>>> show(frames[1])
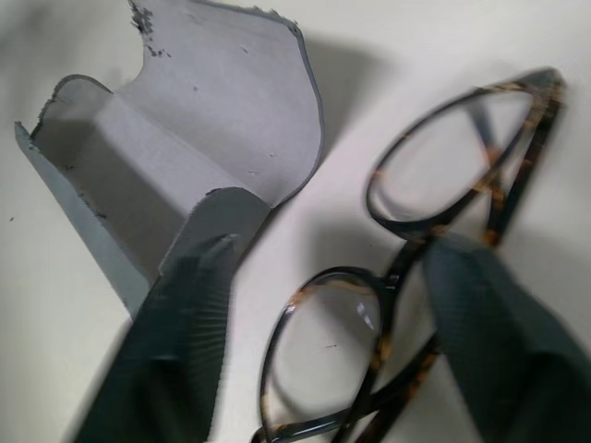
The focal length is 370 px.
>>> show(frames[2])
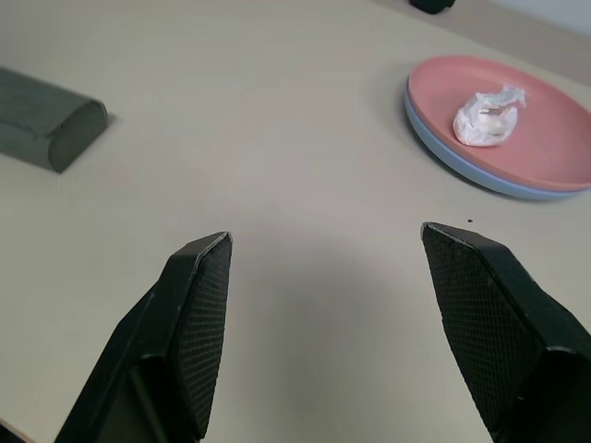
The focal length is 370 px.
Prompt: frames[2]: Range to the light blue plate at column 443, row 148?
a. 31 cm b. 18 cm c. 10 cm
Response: a.

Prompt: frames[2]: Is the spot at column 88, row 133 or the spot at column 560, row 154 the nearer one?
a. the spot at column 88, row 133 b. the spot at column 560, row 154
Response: a.

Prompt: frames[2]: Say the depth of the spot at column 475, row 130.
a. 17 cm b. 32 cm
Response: b.

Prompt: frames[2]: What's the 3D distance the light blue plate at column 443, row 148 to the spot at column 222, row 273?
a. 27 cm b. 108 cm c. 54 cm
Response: a.

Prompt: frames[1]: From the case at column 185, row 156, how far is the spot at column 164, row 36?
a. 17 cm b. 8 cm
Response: b.

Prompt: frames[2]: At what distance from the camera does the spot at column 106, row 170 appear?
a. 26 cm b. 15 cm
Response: a.

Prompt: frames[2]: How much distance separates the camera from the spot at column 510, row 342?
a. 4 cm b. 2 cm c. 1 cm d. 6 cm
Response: d.

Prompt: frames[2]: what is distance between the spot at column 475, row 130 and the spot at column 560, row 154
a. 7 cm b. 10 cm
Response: b.

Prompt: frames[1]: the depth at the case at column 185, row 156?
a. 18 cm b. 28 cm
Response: a.

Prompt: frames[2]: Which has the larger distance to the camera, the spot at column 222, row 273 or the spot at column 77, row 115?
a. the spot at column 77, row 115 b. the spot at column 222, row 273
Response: a.

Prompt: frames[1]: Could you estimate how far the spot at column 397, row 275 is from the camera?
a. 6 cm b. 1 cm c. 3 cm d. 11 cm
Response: d.

